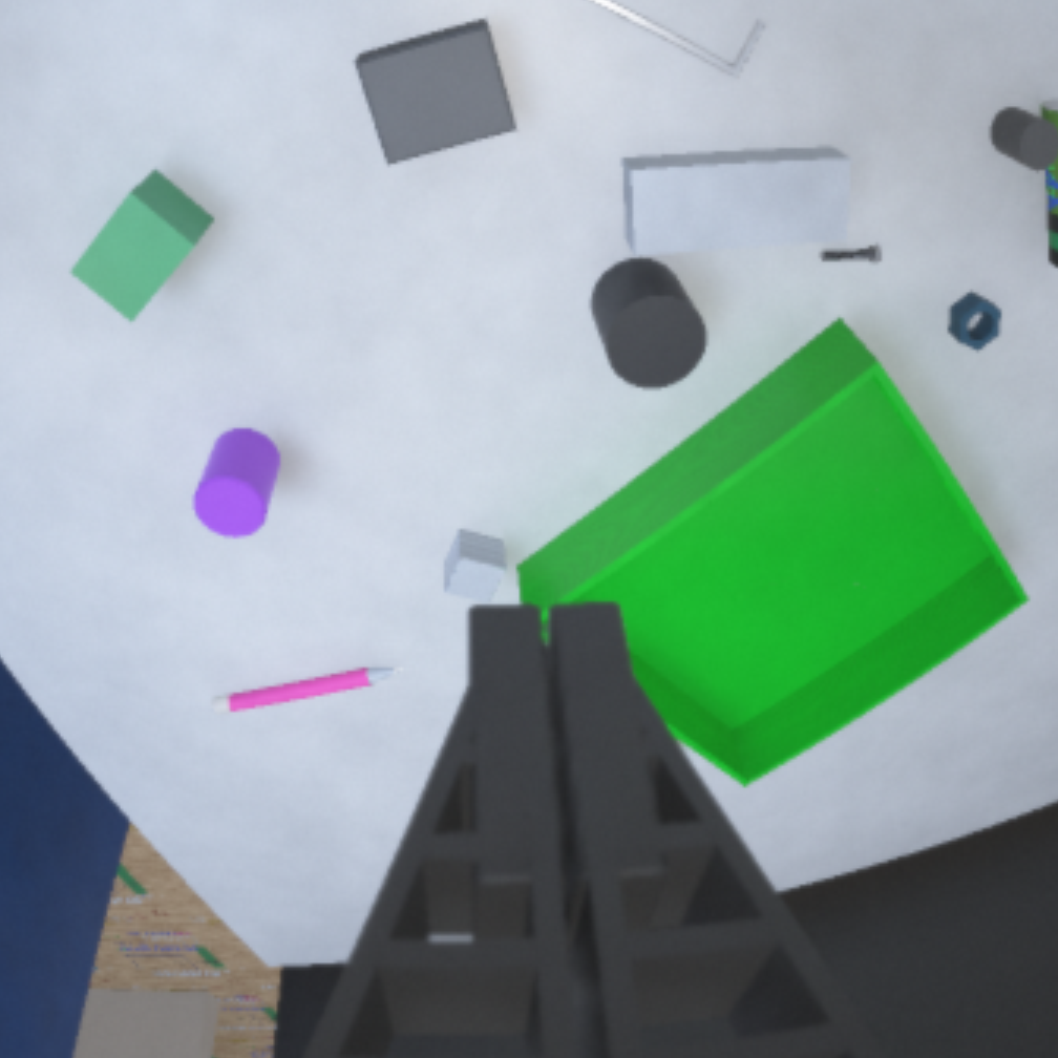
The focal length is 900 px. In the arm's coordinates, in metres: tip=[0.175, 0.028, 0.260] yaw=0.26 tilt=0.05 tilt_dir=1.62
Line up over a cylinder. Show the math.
Cylinder: pixel (647, 322)
Going straight down, the gripper lands at: (480, 183)
Gap right in the image ≈ 0.052 m
Gap up in the image ≈ -0.037 m
Image right, in the arm's axes = (cos(yaw), sin(yaw)) = (cos(0.26), sin(0.26)) = (0.966, 0.257)
Image up, in the arm's axes = (-sin(yaw), cos(yaw)) = (-0.257, 0.966)
Move = gap right * image right + gap up * image up = 0.052 * (0.966, 0.257) + (-0.037) * (-0.257, 0.966) = (0.060, -0.022) m
Goal = tip + move = (0.175, 0.028) + (0.060, -0.022) = (0.235, 0.006) m
Distance to move = sqrt(0.060^2 + (-0.022)^2) = 0.064 m
Lined up before moving (within 0.02 m)? 0.064 >= 0.02, so no
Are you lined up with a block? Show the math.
Block: pixel (436, 92)
Going straight down, the gripper lands at: (480, 183)
Gap right in the image ≈ -0.015 m
Gap up in the image ≈ 0.035 m
Image right, in the arm's axes = (cos(yaw), sin(yaw)) = (cos(0.26), sin(0.26)) = (0.966, 0.257)
Image up, in the arm's axes = (-sin(yaw), cos(yaw)) = (-0.257, 0.966)
Move = gap right * image right + gap up * image up = -0.015 * (0.966, 0.257) + 0.035 * (-0.257, 0.966) = (-0.023, 0.030) m
Goal = tip + move = (0.175, 0.028) + (-0.023, 0.030) = (0.152, 0.058) m
Distance to move = sqrt((-0.023)^2 + 0.030^2) = 0.038 m
Lined up (within 0.02 m)? 0.038 >= 0.02, so no
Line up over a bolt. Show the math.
Bolt: pixel (854, 253)
Going straight down, the gripper lands at: (480, 183)
Gap right in the image ≈ 0.137 m
Gap up in the image ≈ -0.021 m
Image right, in the arm's axes = (cos(yaw), sin(yaw)) = (cos(0.26), sin(0.26)) = (0.966, 0.257)
Image up, in the arm's axes = (-sin(yaw), cos(yaw)) = (-0.257, 0.966)
Move = gap right * image right + gap up * image up = 0.137 * (0.966, 0.257) + (-0.021) * (-0.257, 0.966) = (0.138, 0.015) m
Goal = tip + move = (0.175, 0.028) + (0.138, 0.015) = (0.313, 0.043) m
Distance to move = sqrt(0.138^2 + 0.015^2) = 0.139 m
Lined up before moving (within 0.02 m)? 0.139 >= 0.02, so no
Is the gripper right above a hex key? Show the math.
Hex key: pixel (678, 39)
Going straight down, the gripper lands at: (480, 183)
Gap right in the image ≈ 0.063 m
Gap up in the image ≈ 0.051 m
Image right, in the arm's axes = (cos(yaw), sin(yaw)) = (cos(0.26), sin(0.26)) = (0.966, 0.257)
Image up, in the arm's axes = (-sin(yaw), cos(yaw)) = (-0.257, 0.966)
Move = gap right * image right + gap up * image up = 0.063 * (0.966, 0.257) + 0.051 * (-0.257, 0.966) = (0.048, 0.065) m
Goal = tip + move = (0.175, 0.028) + (0.048, 0.065) = (0.223, 0.093) m
Distance to move = sqrt(0.048^2 + 0.065^2) = 0.081 m
Lined up (within 0.02 m)? 0.081 >= 0.02, so no
